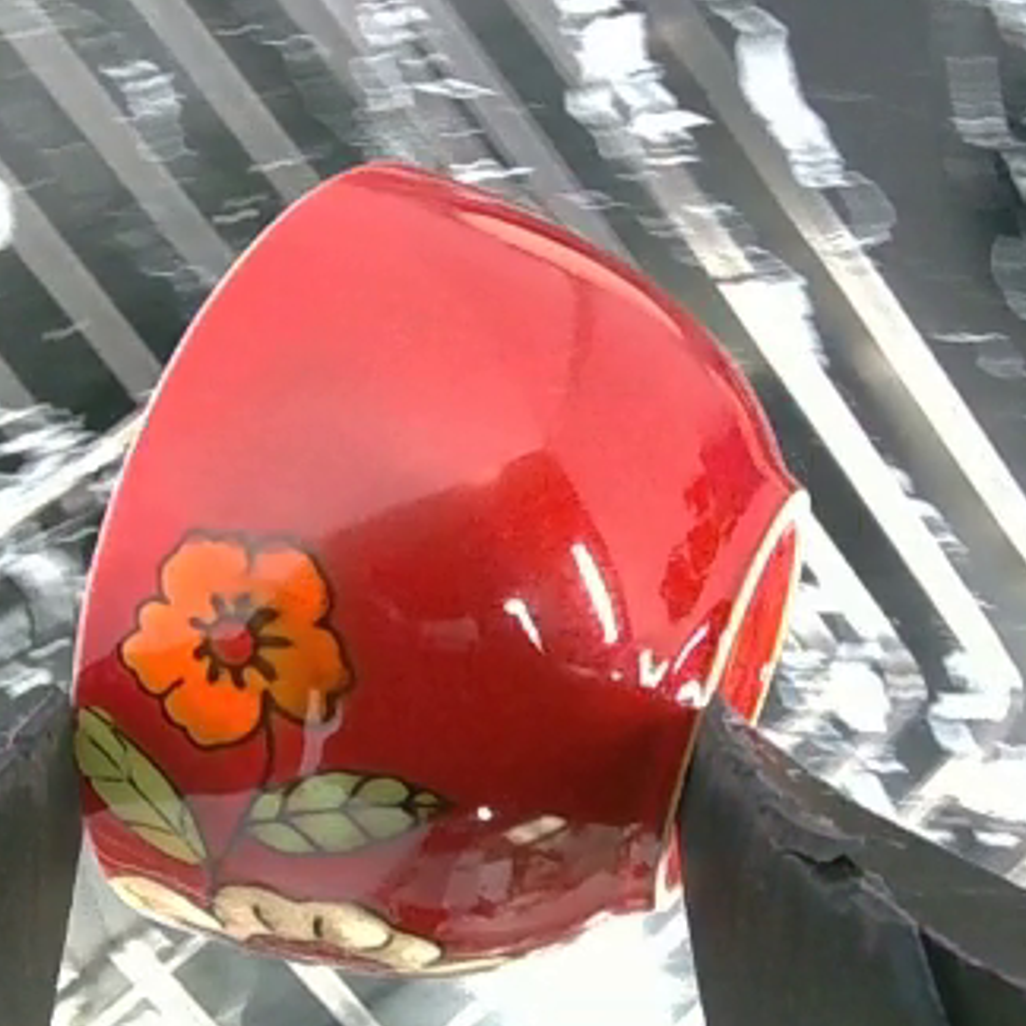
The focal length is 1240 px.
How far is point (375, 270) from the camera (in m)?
0.139
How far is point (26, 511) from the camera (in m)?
0.321
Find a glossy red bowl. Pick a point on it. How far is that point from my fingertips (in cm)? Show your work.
Where the fingertips would meet: at (390, 726), depth ≈ 14.9 cm
Glossy red bowl: at (454, 520), depth ≈ 12.8 cm
Ahead = object depth - fingertip depth = 12.8 - 14.9 = -2.1 cm
Right of the fingertips ≈ 0.7 cm
Down from the fingertips ≈ -2.4 cm
Straight-line distance = √(ahead² + right² + down²) = √((-2.1)² + 0.7² + (-2.4)²) = 3.3 cm
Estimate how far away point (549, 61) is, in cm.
34.9
